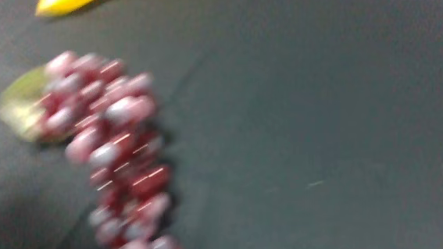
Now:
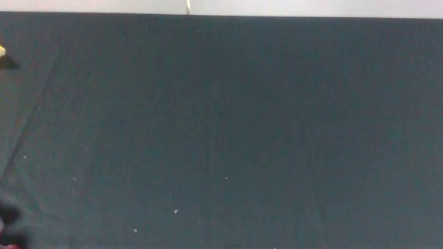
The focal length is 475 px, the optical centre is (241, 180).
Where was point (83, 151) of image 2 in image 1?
[246, 97]
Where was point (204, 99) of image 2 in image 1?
[379, 77]
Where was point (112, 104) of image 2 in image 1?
[285, 58]
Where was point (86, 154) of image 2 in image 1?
[247, 101]
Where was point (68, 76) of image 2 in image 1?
[251, 18]
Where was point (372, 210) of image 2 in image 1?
out of view
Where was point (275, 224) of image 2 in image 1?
[416, 232]
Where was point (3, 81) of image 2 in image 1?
[192, 8]
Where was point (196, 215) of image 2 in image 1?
[335, 194]
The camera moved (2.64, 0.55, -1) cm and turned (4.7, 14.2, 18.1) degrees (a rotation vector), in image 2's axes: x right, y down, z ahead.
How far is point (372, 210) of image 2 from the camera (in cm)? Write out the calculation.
Match in image 1: out of view, so can't triangulate
Estimated depth ≈ 44.7 cm
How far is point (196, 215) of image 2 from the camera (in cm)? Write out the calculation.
Match in image 1: (335, 194)
Lens distortion: small
Without the rotation = (335, 194) rotated by (-4.7, -14.2, -18.1) degrees = (224, 221)
Disparity in x = 224 - 196 = 28 px
Pixels from centre = 224 - 241 = -17 px
Depth = (focal length × move right - pixels from centre × move ahead) / disparity = (475 × 2.64 - (-17) × (-1)) / 28 = (1254 - 17) / 28 = 1237 / 28 = 44.2 cm
